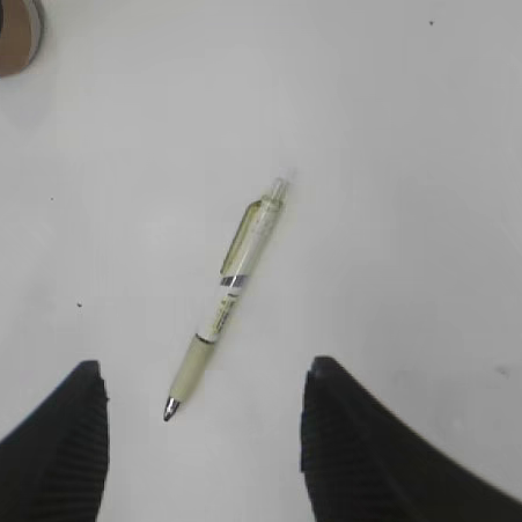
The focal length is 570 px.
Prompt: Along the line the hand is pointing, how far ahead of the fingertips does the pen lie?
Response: 6.3 inches

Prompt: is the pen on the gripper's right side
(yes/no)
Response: yes

